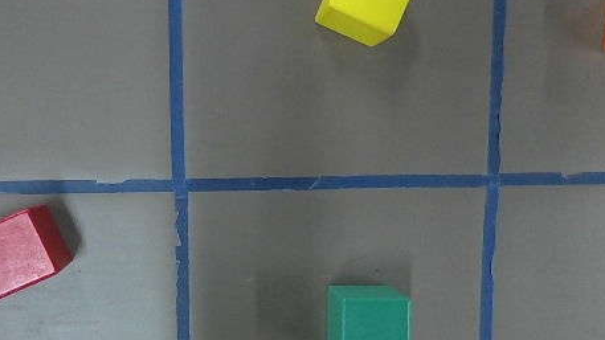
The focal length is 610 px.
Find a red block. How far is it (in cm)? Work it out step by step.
Pixel: (20, 250)
Edge pixels: (5, 218), (34, 283)
Span in the image = sqrt((34 - 5)^2 + (283 - 218)^2) = 71 px
Physical span: about 4.8 cm
Depth = focal length * physical span / span in the image = 610 * 4.8 / 71 = 41.2 cm
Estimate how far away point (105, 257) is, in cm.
46.7
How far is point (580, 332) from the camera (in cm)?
48.8
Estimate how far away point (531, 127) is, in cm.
46.8
